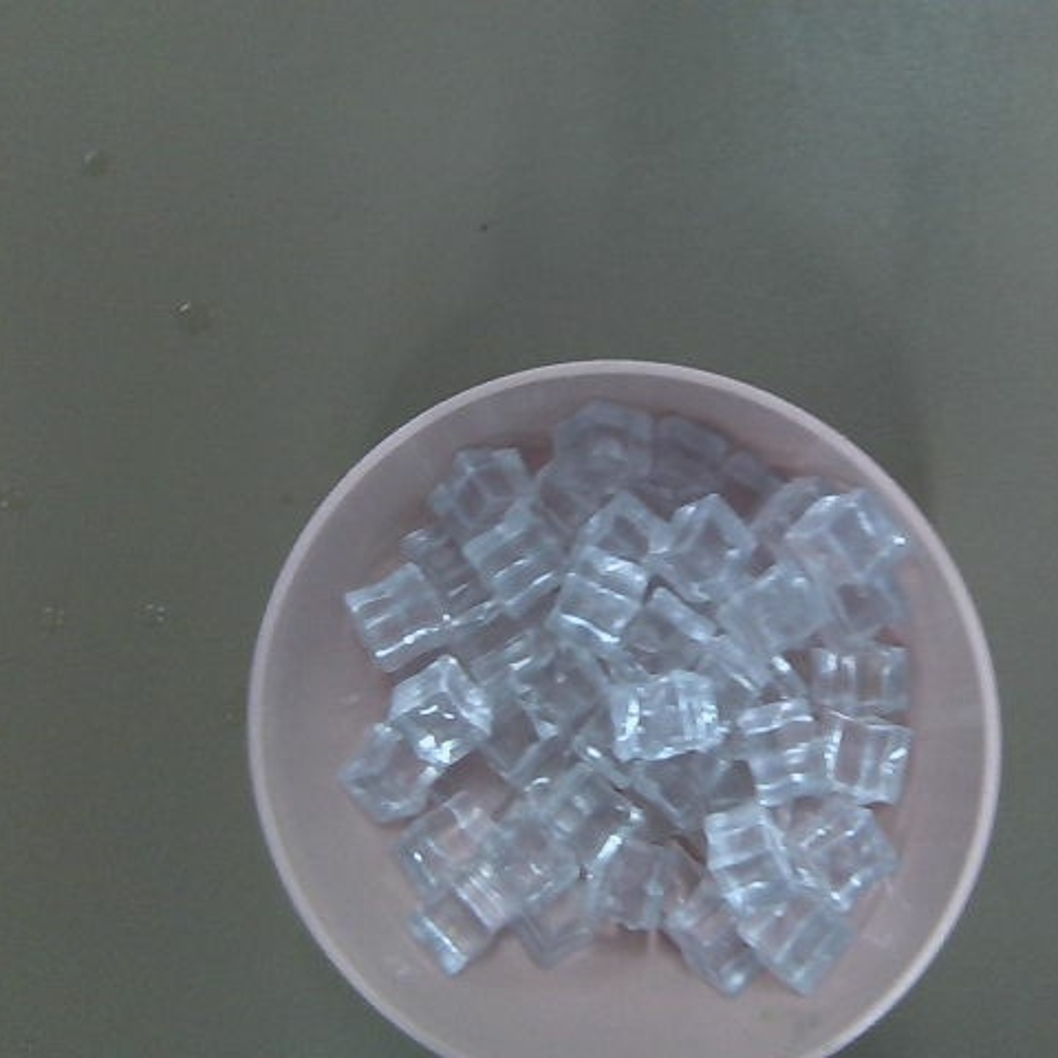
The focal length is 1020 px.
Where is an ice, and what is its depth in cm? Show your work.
Pixel: (400, 611)
Endpoints: (359, 638), (440, 597)
Span in pixels = sqrt((440 - 359)^2 + (638 - 597)^2) = 91 px
Physical span ≈ 2.6 cm
Distance from the camera = focal length * physical span / span in pixels = 1020 * 2.6 / 91 = 29.1 cm
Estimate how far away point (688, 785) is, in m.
0.30
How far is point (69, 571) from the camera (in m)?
0.38
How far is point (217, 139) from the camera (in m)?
0.37
